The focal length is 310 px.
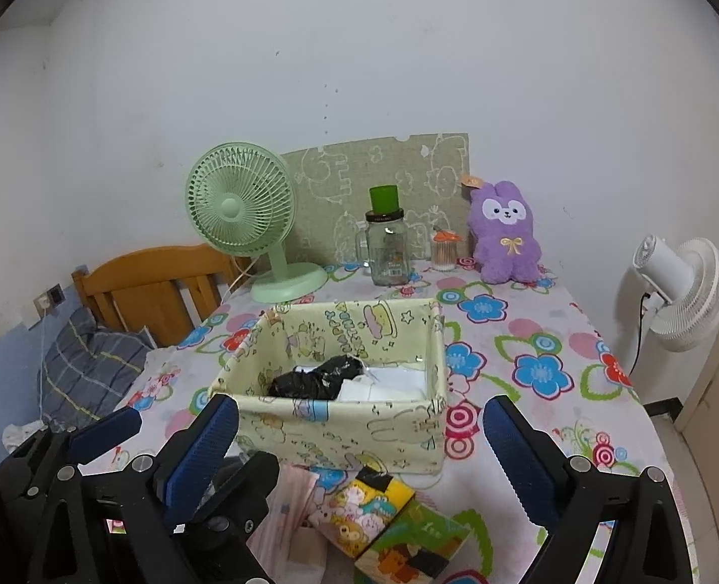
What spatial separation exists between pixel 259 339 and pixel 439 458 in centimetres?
21.5

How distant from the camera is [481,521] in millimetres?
181

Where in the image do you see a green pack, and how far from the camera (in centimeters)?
(412, 550), 15.5 centimeters

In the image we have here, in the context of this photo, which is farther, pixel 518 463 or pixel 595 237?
pixel 595 237

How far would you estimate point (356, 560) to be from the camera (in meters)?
0.159

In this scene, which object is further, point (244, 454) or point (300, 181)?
point (300, 181)

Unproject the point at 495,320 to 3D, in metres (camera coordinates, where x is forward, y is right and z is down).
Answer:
(0.436, 0.205, 0.041)

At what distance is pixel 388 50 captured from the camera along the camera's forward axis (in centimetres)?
50.7

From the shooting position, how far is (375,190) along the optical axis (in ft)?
1.757

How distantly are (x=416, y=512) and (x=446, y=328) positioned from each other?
0.290m

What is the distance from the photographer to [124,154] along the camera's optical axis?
685 mm

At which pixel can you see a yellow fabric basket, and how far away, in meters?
[342, 428], 0.212 meters

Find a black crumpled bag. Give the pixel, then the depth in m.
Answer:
[320, 379], 0.323 m

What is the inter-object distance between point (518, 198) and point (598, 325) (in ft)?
1.533

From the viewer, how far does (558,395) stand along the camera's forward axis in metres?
0.281

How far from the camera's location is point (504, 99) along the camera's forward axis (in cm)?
51.1

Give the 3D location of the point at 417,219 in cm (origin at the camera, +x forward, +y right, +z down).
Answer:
(67.1, 12.8, -16.2)

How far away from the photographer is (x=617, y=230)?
22.32 inches

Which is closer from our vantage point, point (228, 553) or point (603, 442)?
point (228, 553)

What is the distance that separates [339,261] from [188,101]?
0.599 meters
